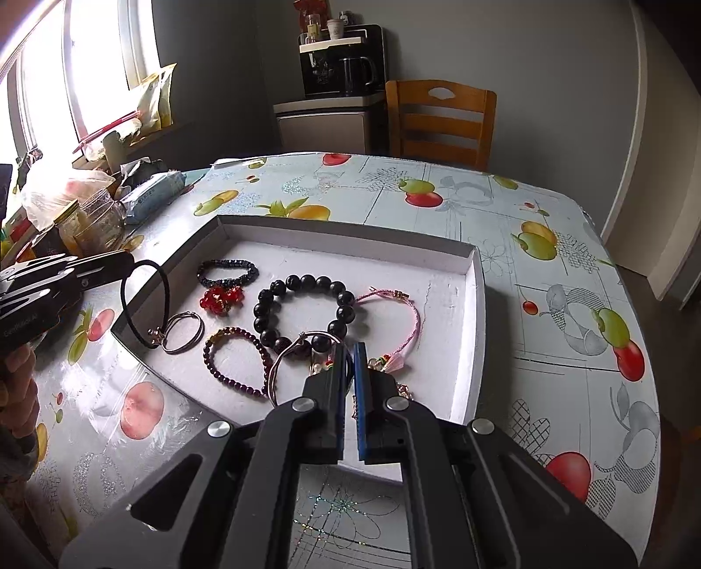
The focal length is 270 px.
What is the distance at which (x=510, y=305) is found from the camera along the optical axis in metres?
0.21

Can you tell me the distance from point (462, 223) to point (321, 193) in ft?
0.68

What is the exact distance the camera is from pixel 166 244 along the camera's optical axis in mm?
344

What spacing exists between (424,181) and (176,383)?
42.0 cm

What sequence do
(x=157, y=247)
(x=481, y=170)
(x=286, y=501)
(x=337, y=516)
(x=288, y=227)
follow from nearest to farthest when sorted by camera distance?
(x=286, y=501)
(x=337, y=516)
(x=288, y=227)
(x=157, y=247)
(x=481, y=170)

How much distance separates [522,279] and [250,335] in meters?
0.26

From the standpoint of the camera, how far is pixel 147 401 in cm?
17.3

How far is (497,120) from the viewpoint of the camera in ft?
3.03

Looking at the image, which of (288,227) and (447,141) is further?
(447,141)

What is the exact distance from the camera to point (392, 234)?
24.1cm

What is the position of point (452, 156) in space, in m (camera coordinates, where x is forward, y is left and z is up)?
(0.919, -0.417, 0.519)

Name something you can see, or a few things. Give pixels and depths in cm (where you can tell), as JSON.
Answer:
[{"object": "thin silver bangle", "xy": [289, 358]}, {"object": "large black bead bracelet", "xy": [302, 310]}, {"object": "shallow grey tray", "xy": [350, 231], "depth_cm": 25.5}, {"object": "black cord hair tie", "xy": [145, 302]}]

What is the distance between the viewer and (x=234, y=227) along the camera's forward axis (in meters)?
0.30

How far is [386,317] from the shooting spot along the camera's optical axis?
215 millimetres

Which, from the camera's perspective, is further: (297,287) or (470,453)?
(297,287)

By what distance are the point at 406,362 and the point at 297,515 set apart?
0.13m

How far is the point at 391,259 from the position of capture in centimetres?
25.7

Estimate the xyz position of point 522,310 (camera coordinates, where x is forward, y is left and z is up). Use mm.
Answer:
(208, -159, -21)
